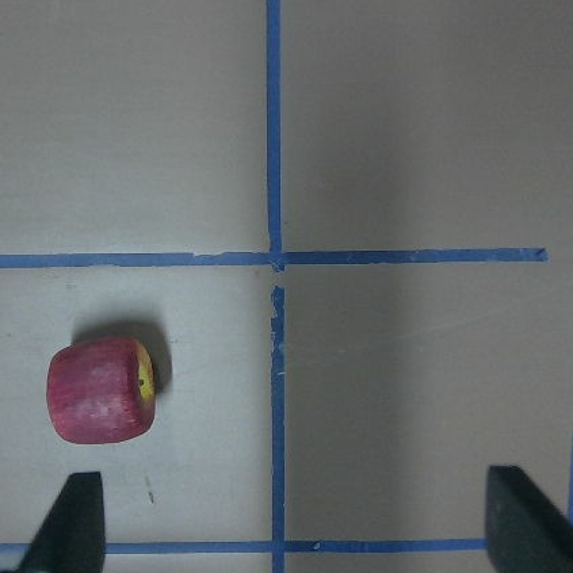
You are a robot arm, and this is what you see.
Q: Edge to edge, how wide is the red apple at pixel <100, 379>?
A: ~72 millimetres
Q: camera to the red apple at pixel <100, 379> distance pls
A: ~426 millimetres
